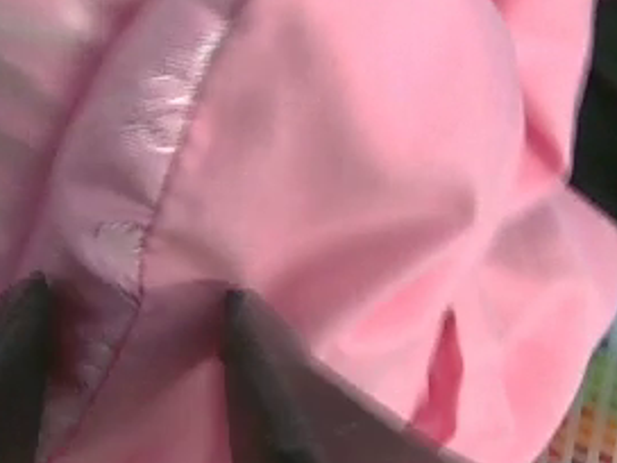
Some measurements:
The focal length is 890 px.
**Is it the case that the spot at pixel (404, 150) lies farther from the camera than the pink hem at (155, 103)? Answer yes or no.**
Yes.

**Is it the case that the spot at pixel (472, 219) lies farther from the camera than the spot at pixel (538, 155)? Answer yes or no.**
No.

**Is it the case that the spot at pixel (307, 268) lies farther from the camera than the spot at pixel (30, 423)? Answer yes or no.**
Yes.

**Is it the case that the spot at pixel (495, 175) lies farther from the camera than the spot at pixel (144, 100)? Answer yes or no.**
Yes.

